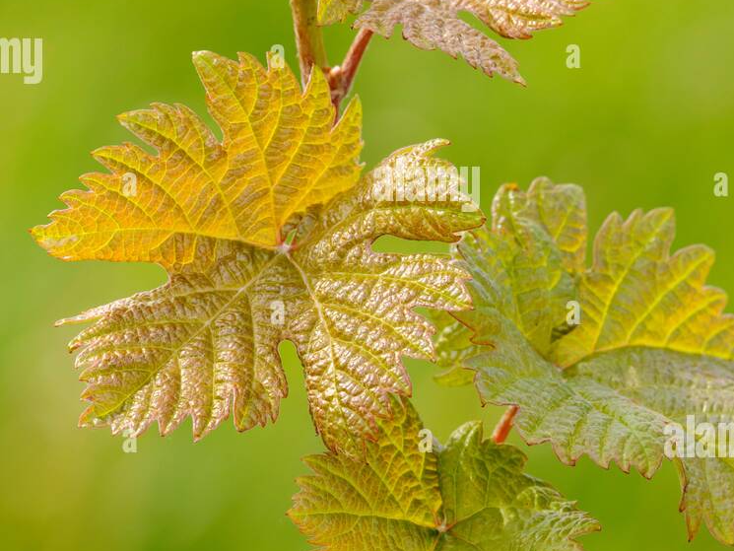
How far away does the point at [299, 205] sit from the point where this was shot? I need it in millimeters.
about 292 mm
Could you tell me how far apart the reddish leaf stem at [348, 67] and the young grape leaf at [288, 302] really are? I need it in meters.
about 0.039 m
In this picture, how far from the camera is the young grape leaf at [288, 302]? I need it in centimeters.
about 28.6 cm
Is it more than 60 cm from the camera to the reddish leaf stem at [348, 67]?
no
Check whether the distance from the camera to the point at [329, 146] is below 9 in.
no
